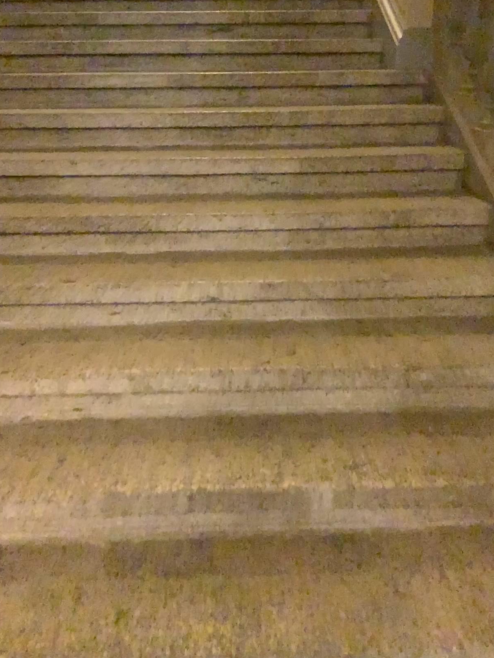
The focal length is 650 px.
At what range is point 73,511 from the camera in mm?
1590

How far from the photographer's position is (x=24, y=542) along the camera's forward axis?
1616 mm

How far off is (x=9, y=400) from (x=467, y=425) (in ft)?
4.24

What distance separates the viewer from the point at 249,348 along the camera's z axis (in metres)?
1.97

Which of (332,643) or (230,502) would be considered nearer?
(332,643)

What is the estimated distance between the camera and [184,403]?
6.08ft

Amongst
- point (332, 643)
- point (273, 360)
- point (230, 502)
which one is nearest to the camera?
point (332, 643)

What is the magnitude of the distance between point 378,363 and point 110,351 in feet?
2.60

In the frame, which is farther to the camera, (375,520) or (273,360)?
(273,360)

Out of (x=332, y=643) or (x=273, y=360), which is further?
(x=273, y=360)

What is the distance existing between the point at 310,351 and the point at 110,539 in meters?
0.76

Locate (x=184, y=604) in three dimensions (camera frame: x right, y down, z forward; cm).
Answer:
(-14, 60, 146)

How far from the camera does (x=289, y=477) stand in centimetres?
163

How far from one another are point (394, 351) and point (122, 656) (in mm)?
1071

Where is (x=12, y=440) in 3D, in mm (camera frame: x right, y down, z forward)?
(-638, 303, 1787)

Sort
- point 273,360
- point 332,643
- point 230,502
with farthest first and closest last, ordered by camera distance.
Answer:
point 273,360 → point 230,502 → point 332,643

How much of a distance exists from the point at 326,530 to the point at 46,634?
0.68 meters

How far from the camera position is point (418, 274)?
2.15m

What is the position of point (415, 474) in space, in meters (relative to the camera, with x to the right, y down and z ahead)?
(0.42, 0.36, 1.64)

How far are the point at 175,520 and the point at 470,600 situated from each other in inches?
27.5

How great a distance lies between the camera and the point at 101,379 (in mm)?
1853

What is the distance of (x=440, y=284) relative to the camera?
6.93 ft

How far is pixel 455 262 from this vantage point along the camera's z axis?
2174 millimetres
